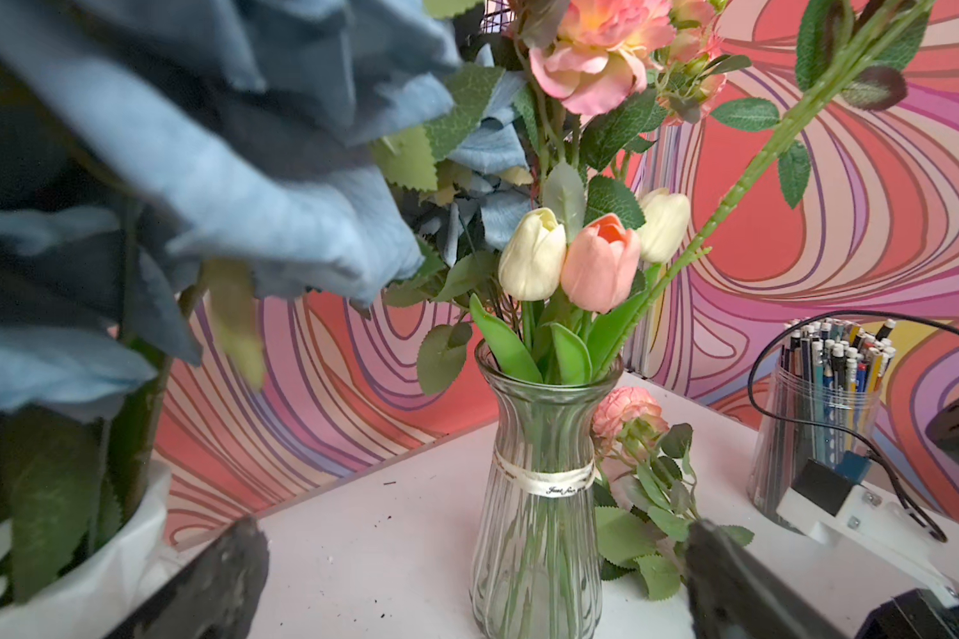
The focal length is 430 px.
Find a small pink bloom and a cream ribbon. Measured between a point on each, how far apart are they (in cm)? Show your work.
Small pink bloom: pixel (603, 251), depth ≈ 18.9 cm
Cream ribbon: pixel (552, 485), depth ≈ 27.8 cm
Offset across the image ≈ 13.3 cm
Depth offset = 27.8 - 18.9 = 8.9 cm
Distance = √(offset across the image² + depth offset²) = √(13.3² + 8.9²) = 16.0 cm
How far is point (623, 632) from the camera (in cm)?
33.5
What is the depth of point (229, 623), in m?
0.086
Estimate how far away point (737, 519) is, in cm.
44.3
